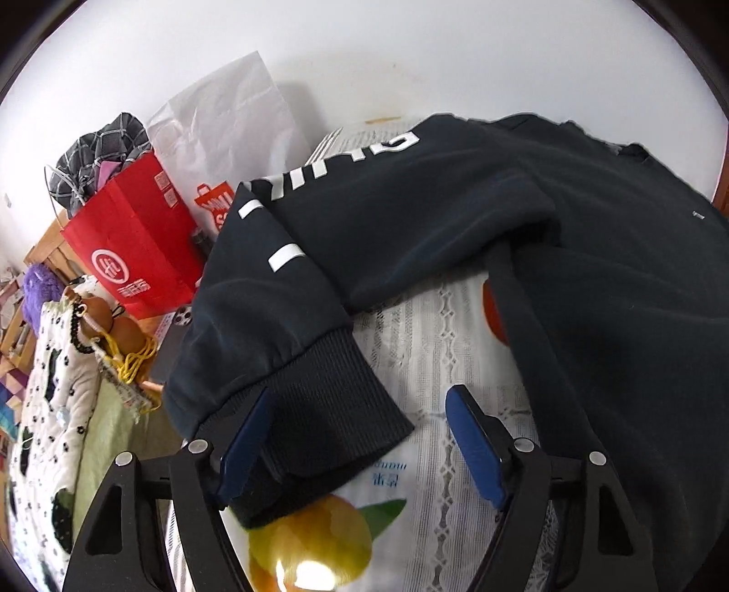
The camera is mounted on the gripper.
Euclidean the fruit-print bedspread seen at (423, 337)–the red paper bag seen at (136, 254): 17.7 in
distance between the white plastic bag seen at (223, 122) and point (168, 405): 13.6 in
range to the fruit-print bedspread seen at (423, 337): 5.4 in
